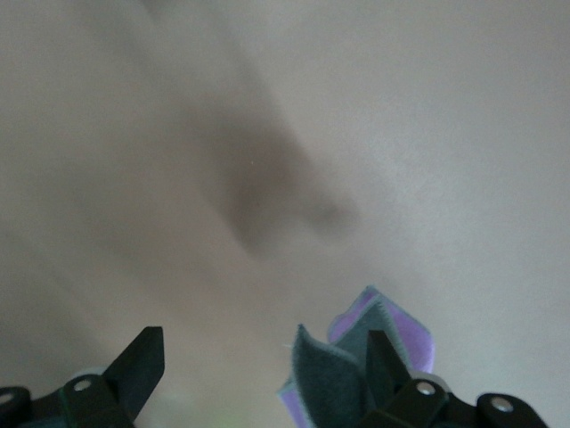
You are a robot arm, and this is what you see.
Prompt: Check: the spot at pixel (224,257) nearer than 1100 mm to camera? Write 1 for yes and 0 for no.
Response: 1

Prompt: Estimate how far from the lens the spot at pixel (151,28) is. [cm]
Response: Around 34.1 cm.

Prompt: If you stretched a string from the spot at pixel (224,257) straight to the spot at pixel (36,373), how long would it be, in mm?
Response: Just about 426 mm.

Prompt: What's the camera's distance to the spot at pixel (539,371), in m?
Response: Estimated at 0.529 m.

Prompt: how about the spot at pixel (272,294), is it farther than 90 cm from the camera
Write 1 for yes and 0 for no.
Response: 0

